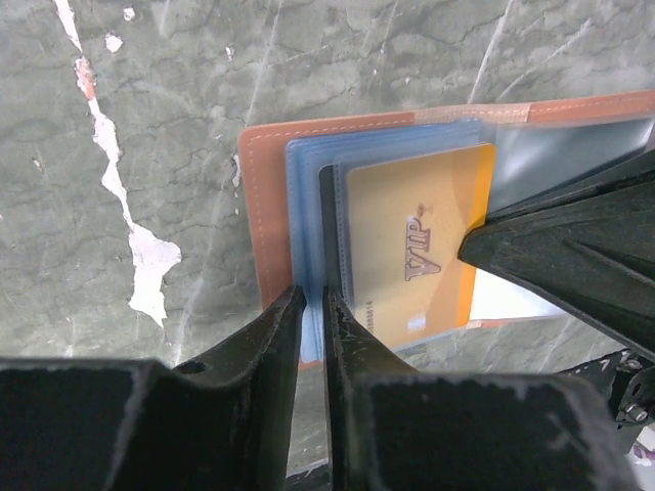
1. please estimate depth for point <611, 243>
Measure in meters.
0.131 meters
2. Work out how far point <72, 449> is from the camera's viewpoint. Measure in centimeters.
2.9 centimeters
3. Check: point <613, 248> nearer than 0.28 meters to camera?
yes
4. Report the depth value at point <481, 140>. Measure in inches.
5.6 inches
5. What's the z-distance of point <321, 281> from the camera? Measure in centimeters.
14.8 centimeters
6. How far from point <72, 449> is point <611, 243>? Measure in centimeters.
15.3 centimeters
